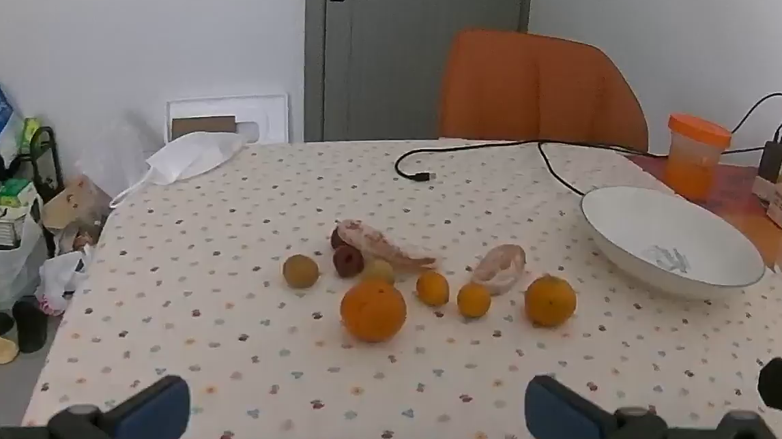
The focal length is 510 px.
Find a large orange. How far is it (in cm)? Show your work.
Location: (374, 310)
Opposite edges: (350, 288), (395, 333)
Span in the image = √((395 - 350)² + (333 - 288)²) = 64 px
Physical span ≈ 4.1 cm
Depth = focal length · physical span / span in the image = 510 · 4.1 / 64 = 32.7 cm
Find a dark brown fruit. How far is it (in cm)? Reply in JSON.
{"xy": [349, 261], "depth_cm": 40.0}
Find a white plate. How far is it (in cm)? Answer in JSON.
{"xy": [663, 239], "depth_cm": 47.4}
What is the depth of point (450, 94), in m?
0.852
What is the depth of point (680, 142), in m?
0.601
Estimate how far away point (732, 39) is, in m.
0.868
